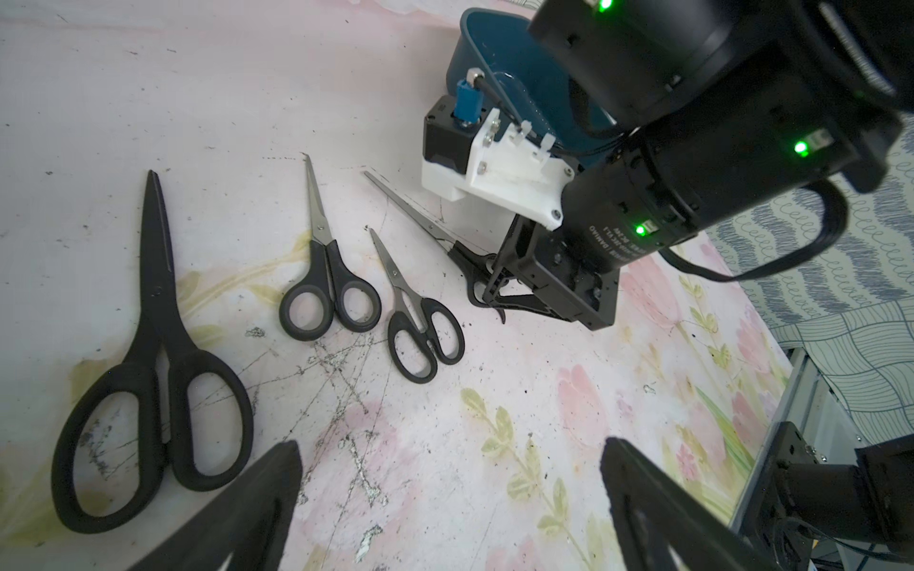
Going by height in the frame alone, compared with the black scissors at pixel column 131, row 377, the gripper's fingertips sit lower.
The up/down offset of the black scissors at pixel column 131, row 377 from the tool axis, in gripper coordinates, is 2.1 cm down.
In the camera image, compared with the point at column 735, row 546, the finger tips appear higher.
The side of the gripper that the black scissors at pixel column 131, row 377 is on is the left.
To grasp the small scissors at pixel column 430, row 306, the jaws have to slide left.
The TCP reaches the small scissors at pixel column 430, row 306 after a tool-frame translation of 1.6 cm left, 4.3 cm down and 15.0 cm forward.
